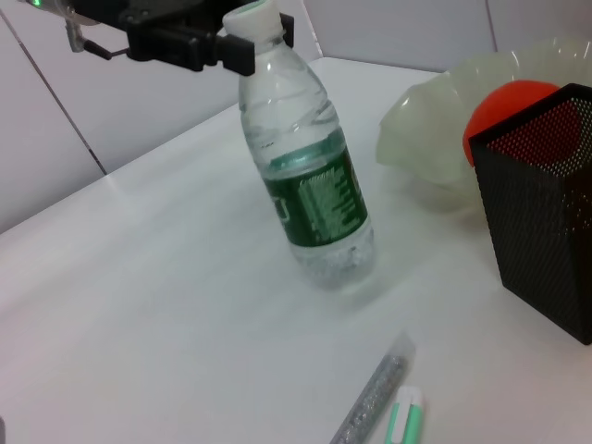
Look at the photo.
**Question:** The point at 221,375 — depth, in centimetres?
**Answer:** 39.4 cm.

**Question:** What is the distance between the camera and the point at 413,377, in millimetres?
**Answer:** 331 mm.

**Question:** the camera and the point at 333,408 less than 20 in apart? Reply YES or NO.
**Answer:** YES.

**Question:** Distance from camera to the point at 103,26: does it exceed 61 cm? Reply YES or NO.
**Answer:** YES.

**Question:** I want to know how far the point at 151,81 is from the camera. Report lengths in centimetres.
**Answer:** 84.3 cm.

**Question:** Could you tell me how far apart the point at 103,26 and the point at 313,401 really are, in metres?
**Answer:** 0.652 m.

